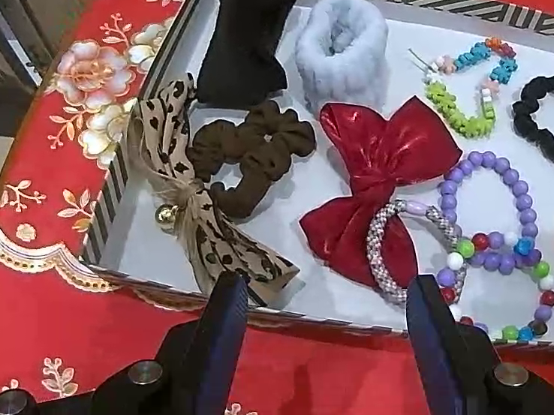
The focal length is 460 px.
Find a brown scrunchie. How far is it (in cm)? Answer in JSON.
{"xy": [265, 142], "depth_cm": 25.3}
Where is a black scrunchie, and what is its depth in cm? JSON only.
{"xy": [545, 85], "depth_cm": 29.1}
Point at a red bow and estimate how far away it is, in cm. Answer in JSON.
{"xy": [407, 149], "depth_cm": 25.3}
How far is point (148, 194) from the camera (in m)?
0.26
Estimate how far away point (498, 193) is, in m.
0.26
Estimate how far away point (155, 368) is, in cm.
7.9
